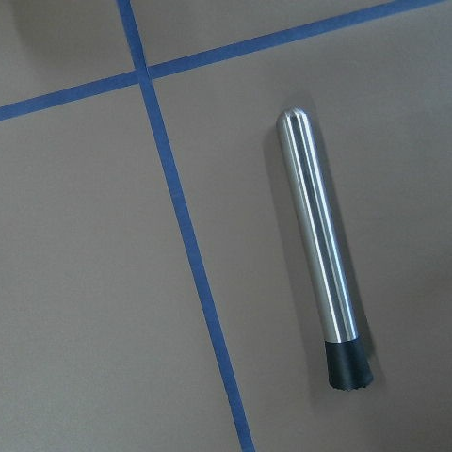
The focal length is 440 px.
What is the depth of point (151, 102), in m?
0.329
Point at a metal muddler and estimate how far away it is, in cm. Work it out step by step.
Location: (346, 357)
Edge pixels: (285, 111), (353, 388)
Apparent size = sqrt((353 - 285)^2 + (388 - 111)^2) = 285 px
Real size ≈ 21.1 cm
Depth = focal length * real size / apparent size = 440 * 21.1 / 285 = 32.6 cm
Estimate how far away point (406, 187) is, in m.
0.338
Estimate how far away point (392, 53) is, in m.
0.333
